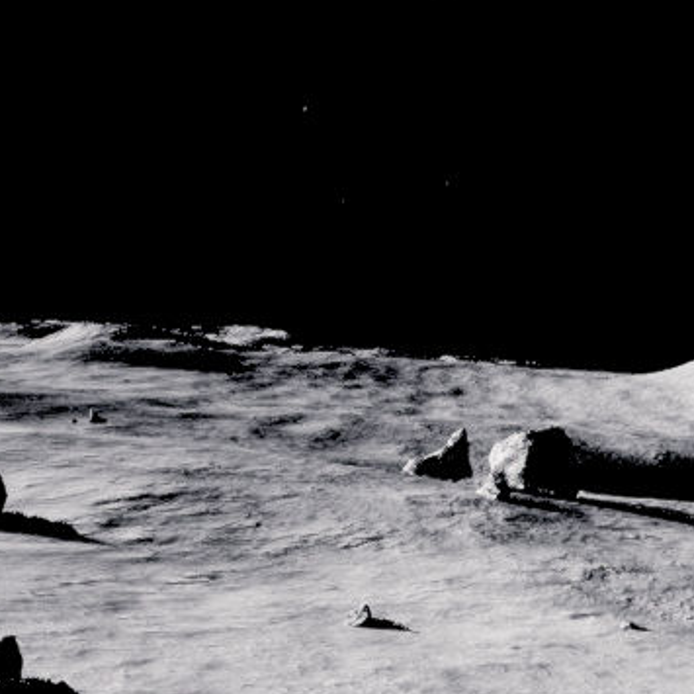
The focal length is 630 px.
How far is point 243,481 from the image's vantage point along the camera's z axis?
41.0m

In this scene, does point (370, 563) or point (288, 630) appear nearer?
point (288, 630)

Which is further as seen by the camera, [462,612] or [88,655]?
[462,612]

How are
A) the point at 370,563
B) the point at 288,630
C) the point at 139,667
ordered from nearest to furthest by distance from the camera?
1. the point at 139,667
2. the point at 288,630
3. the point at 370,563

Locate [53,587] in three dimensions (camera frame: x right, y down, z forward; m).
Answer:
(-7.76, 6.48, 15.30)

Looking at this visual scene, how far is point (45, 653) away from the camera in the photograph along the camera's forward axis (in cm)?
911

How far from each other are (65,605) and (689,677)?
13023mm

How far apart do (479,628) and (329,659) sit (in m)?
5.69

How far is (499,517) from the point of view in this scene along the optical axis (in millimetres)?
36442

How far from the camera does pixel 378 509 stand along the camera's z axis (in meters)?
35.1

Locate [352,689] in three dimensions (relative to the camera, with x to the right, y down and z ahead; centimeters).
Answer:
(8, 520, 880)

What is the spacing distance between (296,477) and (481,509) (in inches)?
536

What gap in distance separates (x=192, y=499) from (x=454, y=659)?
2505cm

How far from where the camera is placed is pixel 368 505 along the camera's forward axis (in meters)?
36.1

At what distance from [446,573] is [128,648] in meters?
14.4

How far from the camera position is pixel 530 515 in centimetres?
3896

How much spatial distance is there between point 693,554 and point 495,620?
62.2 ft

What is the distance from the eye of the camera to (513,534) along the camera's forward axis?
31062 millimetres

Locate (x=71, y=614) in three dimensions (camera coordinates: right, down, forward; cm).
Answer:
(-597, 589, 1247)

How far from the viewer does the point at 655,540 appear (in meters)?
33.2

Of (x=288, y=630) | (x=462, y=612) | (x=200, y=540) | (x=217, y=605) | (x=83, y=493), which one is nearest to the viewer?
(x=288, y=630)

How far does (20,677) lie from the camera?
7.77 meters
